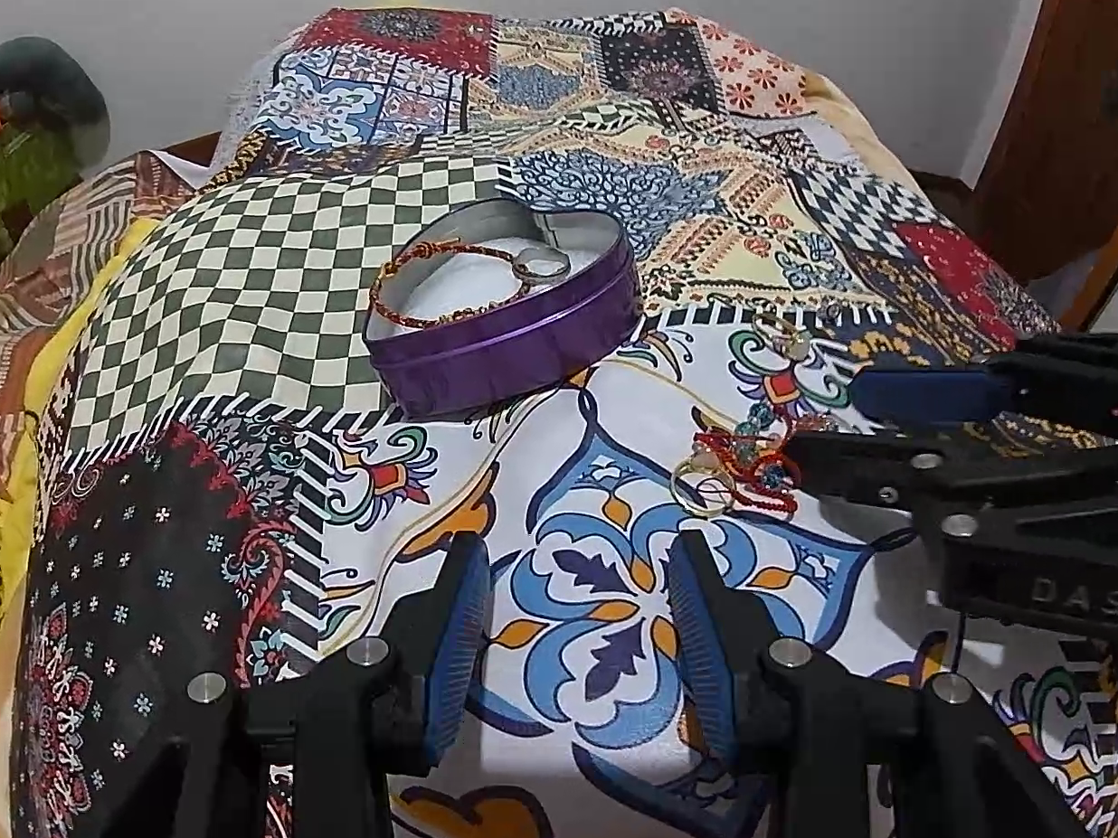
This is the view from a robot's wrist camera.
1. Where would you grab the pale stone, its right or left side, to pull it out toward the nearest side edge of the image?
right
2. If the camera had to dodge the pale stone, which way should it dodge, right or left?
left
